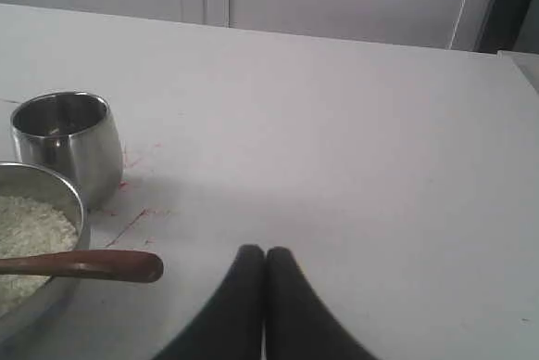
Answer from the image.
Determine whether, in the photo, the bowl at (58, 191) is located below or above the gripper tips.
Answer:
In the photo, the bowl at (58, 191) is above the gripper tips.
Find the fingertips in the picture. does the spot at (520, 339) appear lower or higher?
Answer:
The spot at (520, 339) is lower in the picture.
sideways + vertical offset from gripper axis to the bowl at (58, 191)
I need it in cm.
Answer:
Move the gripper 13.4cm left and 5.6cm down.
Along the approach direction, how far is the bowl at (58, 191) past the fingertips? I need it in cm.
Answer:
The bowl at (58, 191) is 17.5cm ahead.
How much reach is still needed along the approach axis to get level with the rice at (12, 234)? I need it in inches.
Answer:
Roughly 6.3in ahead of the tips.
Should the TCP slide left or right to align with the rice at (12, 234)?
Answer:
That's left.
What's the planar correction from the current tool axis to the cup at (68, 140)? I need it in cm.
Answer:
It's 14.1cm left and 3.4cm down.
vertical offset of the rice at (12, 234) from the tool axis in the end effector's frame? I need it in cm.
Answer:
Go 7.9cm down.
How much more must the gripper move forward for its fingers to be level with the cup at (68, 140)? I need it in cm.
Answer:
21.7cm.
